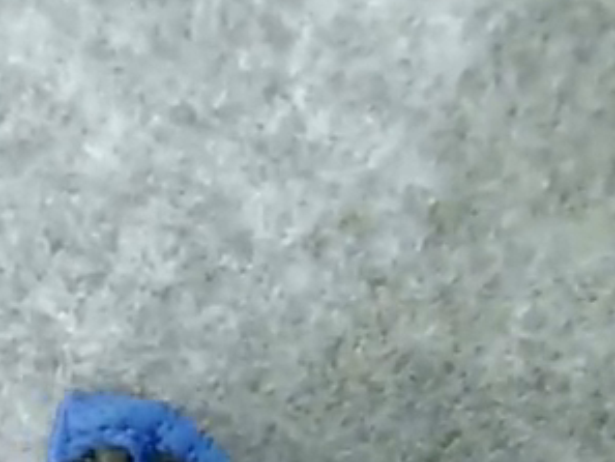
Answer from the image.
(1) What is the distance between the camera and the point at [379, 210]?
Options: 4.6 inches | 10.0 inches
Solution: 4.6 inches
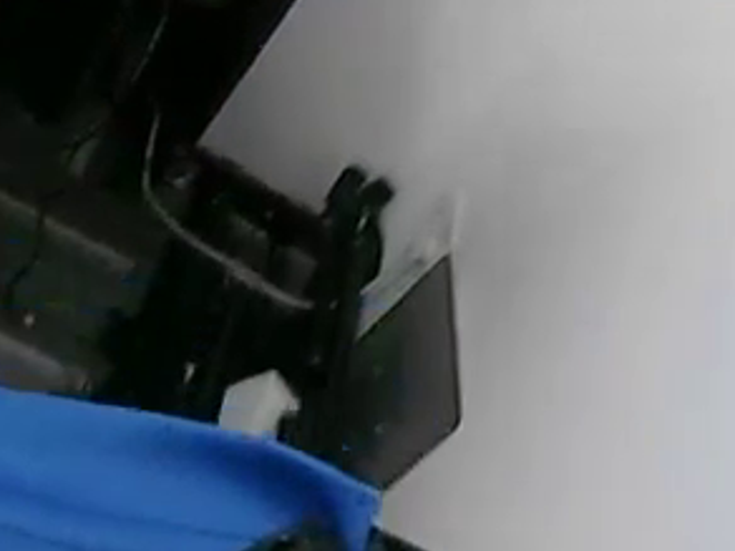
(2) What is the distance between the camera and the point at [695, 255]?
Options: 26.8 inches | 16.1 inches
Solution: 26.8 inches
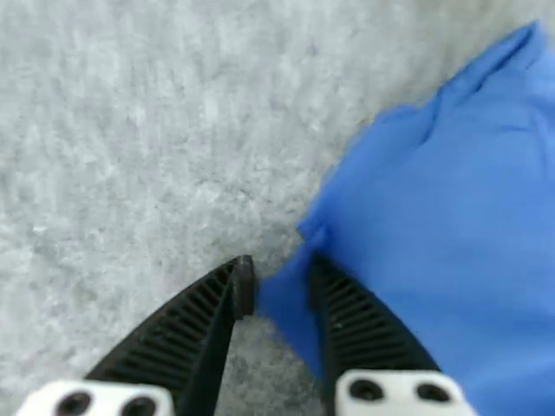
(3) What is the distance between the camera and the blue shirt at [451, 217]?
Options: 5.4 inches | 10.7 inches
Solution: 5.4 inches
